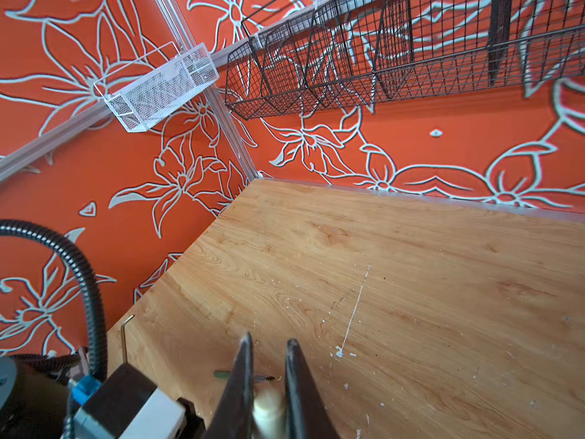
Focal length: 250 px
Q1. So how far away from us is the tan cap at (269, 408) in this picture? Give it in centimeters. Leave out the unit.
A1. 7.3

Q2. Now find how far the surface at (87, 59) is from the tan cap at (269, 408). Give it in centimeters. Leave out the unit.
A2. 79.4

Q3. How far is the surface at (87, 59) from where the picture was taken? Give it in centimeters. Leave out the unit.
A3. 54.1

